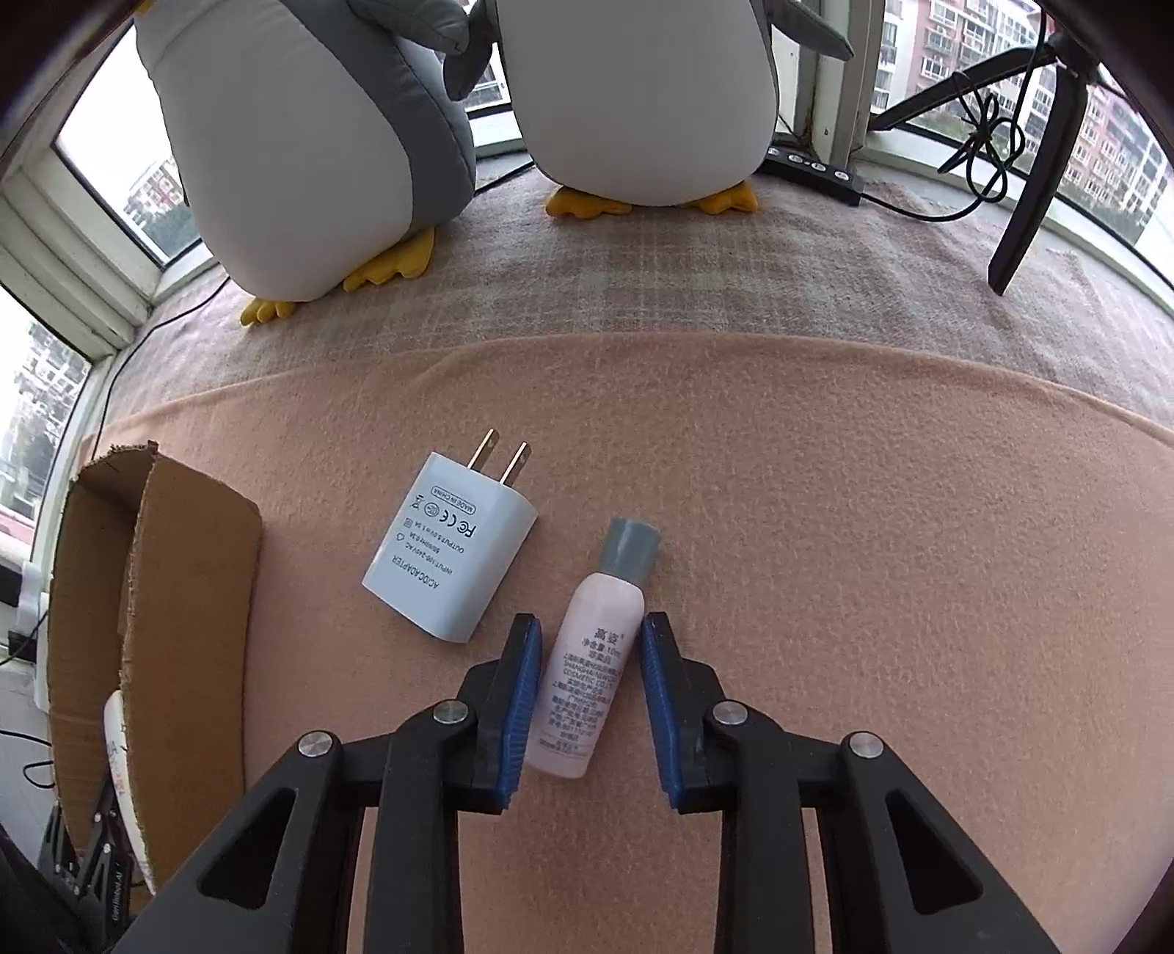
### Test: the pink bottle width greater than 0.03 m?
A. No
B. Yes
A

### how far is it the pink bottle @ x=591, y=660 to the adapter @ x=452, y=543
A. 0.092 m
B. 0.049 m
B

